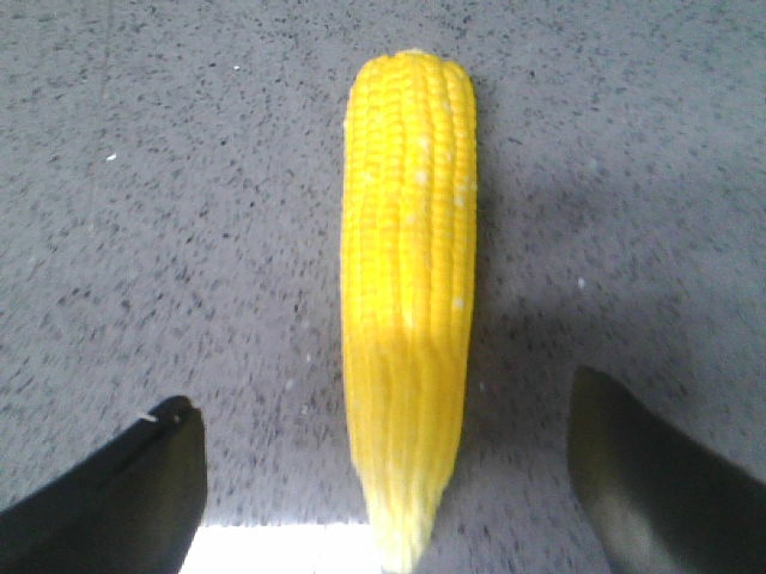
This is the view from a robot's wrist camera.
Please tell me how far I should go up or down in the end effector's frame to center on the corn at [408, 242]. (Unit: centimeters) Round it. 1 centimetre up
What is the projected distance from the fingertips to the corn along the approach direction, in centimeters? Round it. 10 centimetres
